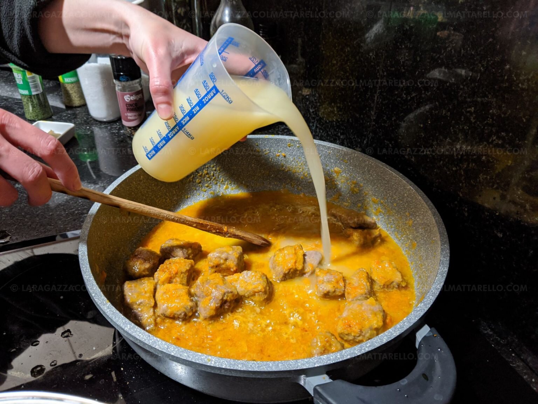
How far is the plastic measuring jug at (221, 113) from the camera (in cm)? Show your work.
Endpoints: (269, 44), (158, 180)
True size ≈ 16.4 cm
Size in pixels = √((269 - 158)² + (180 - 44)²) = 176 px
Focal length ≈ 420 px
Depth = focal length × true size / size in pixels = 420 × 16.4 / 176 = 39.1 cm
